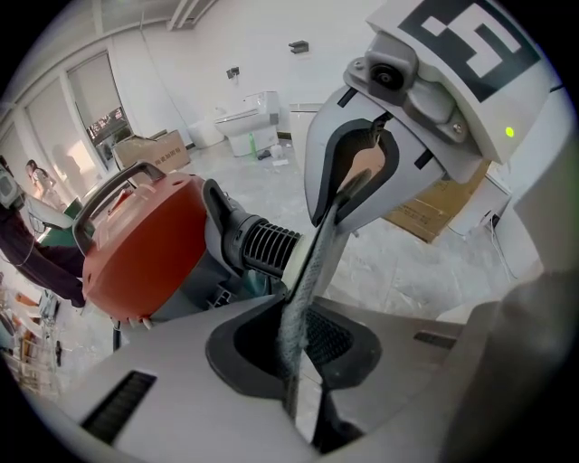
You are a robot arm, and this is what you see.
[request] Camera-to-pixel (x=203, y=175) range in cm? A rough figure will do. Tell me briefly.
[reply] About 114 cm from the camera.
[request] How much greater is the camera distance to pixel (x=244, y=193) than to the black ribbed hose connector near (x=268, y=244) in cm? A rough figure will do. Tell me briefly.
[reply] by 75 cm
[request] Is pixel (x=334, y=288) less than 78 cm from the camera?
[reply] yes
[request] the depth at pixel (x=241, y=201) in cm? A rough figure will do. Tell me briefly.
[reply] Somewhere near 81 cm.
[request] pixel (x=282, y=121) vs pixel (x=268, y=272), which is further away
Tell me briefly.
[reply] Probably pixel (x=282, y=121).
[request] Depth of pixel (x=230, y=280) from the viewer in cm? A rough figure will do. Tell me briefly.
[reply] 16 cm, roughly.
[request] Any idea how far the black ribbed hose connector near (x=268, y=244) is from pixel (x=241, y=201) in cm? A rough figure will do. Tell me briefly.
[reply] 77 cm or so.
